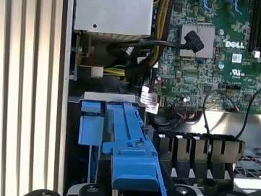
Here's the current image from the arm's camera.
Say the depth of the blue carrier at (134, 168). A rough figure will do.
12 cm
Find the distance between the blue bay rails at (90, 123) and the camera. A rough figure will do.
25 cm
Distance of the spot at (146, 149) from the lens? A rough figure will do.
14 cm
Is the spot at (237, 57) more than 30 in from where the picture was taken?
no
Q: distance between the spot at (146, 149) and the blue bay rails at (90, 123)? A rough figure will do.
12 cm
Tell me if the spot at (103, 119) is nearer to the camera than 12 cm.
no
